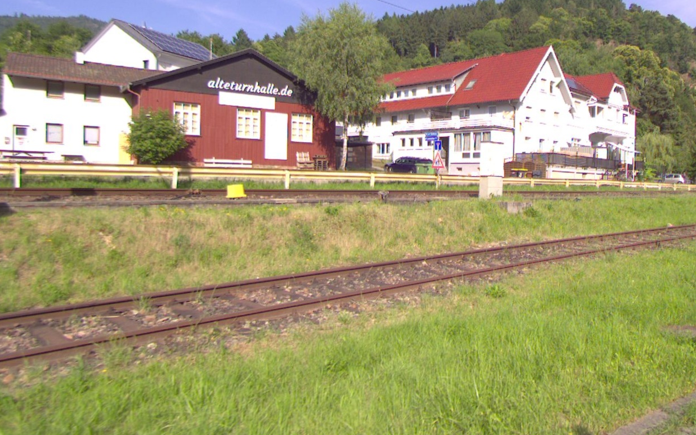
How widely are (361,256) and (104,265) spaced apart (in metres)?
3.98

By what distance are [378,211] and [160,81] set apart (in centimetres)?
2698

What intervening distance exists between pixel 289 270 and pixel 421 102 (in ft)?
155

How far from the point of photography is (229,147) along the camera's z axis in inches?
1464

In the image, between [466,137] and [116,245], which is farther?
[466,137]

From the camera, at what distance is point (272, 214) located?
35.4 feet

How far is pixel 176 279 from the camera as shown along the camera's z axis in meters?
7.72

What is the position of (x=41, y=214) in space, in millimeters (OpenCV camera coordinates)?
(-4492, -64, 8862)

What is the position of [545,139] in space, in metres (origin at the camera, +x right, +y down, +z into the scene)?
(17.87, -6.74, 48.72)

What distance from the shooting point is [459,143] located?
47.2m

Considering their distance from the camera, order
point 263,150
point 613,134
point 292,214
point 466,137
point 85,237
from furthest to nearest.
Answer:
point 613,134 > point 466,137 > point 263,150 > point 292,214 > point 85,237

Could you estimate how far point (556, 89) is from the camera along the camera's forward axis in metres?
49.4

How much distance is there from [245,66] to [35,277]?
3171 cm

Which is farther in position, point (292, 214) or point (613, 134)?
point (613, 134)

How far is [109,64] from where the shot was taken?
41.6 meters

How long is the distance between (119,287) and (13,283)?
1.11 metres

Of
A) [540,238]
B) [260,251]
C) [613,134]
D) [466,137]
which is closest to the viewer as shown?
[260,251]

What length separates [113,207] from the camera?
9711mm

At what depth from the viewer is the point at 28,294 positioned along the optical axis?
22.9 ft

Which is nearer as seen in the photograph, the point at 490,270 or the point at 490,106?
the point at 490,270

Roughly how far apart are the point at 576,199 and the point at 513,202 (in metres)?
4.58

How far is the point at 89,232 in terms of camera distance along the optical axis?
8.64m

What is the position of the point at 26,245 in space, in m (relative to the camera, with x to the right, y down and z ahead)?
(-4.21, 0.34, 7.99)
